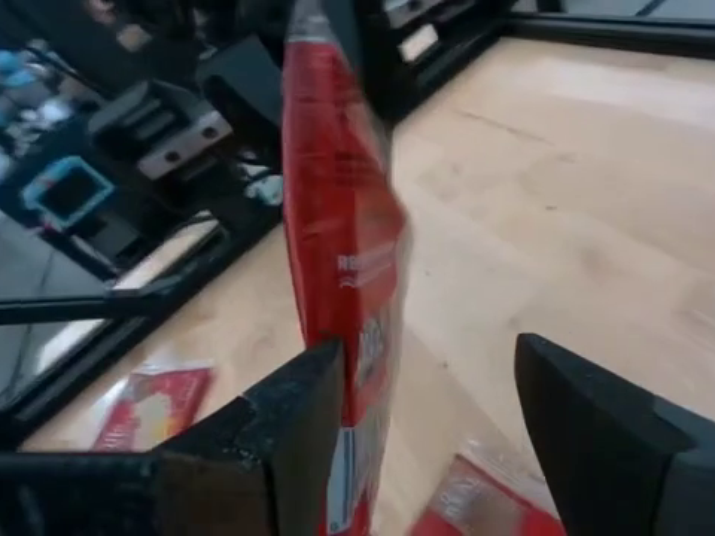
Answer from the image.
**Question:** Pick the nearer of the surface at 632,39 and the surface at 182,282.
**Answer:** The surface at 632,39

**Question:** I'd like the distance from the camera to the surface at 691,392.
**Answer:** Approximately 21.5 cm

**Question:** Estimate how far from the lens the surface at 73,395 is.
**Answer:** Approximately 53.4 cm

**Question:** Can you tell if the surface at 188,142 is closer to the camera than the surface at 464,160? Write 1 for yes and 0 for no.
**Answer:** 1

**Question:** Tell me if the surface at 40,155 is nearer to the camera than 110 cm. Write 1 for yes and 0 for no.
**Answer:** 0

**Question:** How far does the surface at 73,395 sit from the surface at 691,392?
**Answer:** Approximately 56.8 cm

